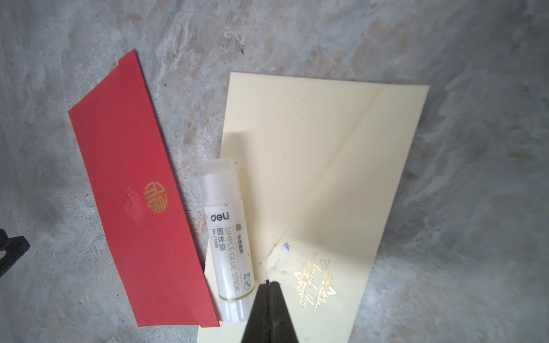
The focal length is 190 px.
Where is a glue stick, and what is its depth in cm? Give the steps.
Location: (226, 231)
Opposite edges: (209, 243), (247, 237)
Span in pixels = sqrt((247 - 209)^2 + (243 - 237)^2) = 38 px
True span ≈ 2.6 cm
Depth = focal length * true span / span in pixels = 190 * 2.6 / 38 = 13.0 cm
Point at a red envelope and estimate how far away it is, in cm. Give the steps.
Location: (139, 190)
Opposite edges: (101, 82), (176, 324)
Span in pixels = sqrt((176 - 101)^2 + (324 - 82)^2) = 253 px
True span ≈ 22.3 cm
Depth = focal length * true span / span in pixels = 190 * 22.3 / 253 = 16.7 cm
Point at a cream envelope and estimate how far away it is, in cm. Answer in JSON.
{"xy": [312, 149], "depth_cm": 11.4}
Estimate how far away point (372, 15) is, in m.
0.097
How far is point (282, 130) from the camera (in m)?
0.120
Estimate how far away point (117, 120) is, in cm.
17.3
